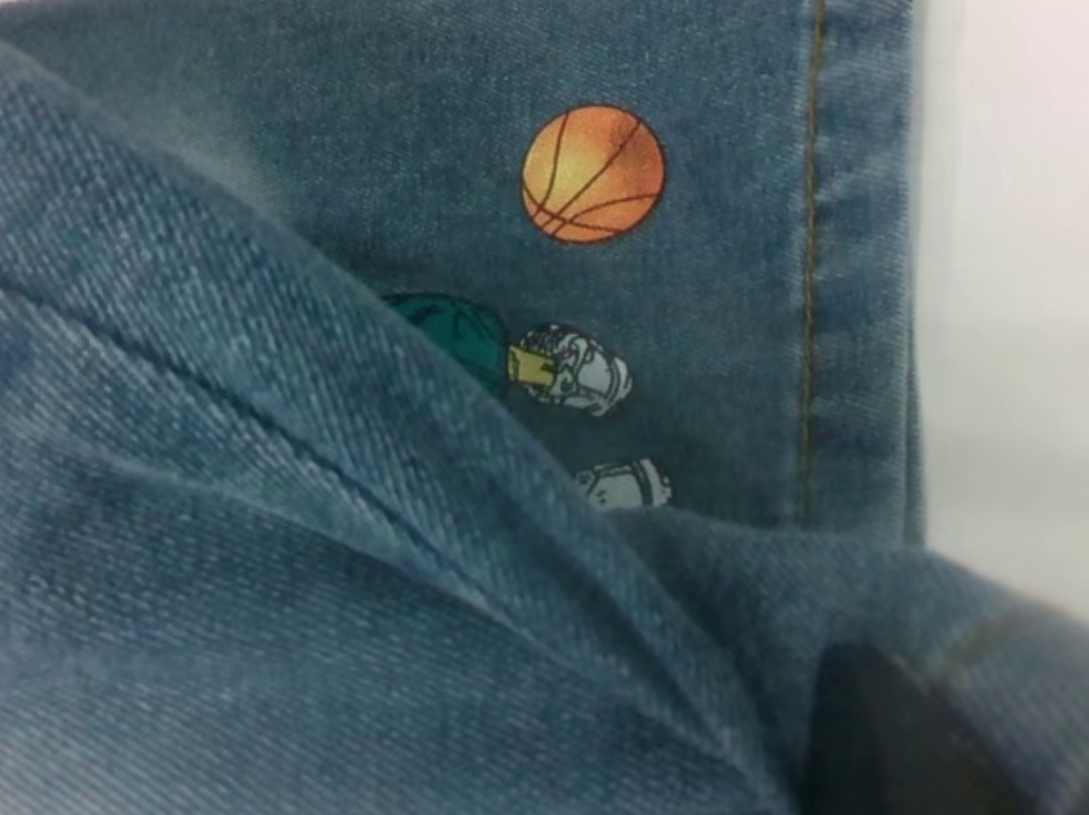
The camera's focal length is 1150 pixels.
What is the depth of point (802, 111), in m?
0.245
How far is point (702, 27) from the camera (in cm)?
25.3
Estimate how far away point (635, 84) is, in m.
0.255
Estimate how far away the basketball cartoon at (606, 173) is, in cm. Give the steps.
Real size ~ 3.1 cm
Edge pixels: (523, 173), (664, 173)
Size in pixels = 664 - 523 = 141 px
Distance = focal length * real size / size in pixels = 1150 * 3.1 / 141 = 25.3 cm
